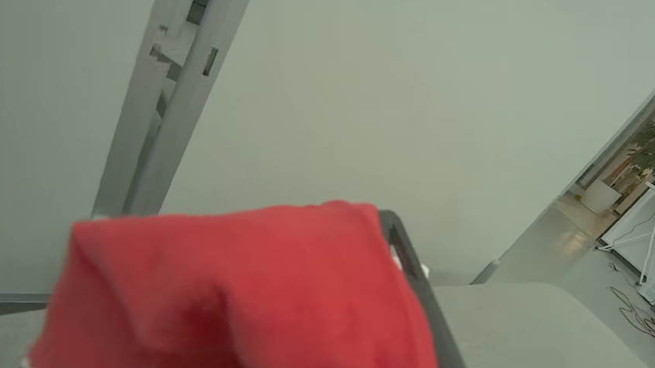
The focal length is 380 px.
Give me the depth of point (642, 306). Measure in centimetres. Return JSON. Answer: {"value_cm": 257.7}
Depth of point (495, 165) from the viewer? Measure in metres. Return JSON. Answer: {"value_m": 0.817}
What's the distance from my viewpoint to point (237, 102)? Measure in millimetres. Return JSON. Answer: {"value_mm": 507}
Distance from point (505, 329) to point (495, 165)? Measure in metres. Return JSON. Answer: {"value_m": 0.394}
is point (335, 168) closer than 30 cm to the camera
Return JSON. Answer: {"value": false}
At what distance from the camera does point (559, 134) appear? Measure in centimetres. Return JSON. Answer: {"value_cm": 84.4}
